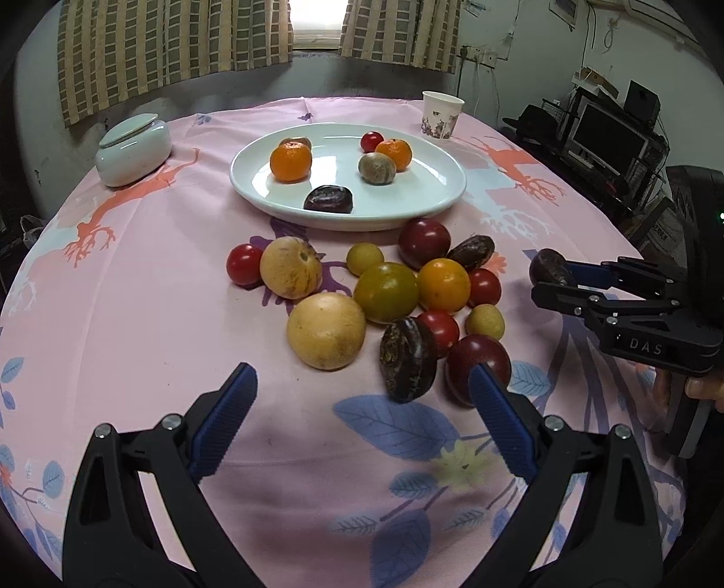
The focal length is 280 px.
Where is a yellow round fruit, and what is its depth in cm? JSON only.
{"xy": [326, 330], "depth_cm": 14.2}
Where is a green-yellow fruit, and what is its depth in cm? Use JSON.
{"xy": [386, 292], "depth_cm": 16.2}
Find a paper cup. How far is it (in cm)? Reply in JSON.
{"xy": [441, 116], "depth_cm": 37.7}
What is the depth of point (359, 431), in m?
0.135
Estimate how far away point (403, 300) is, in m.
0.163
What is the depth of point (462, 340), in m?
0.146
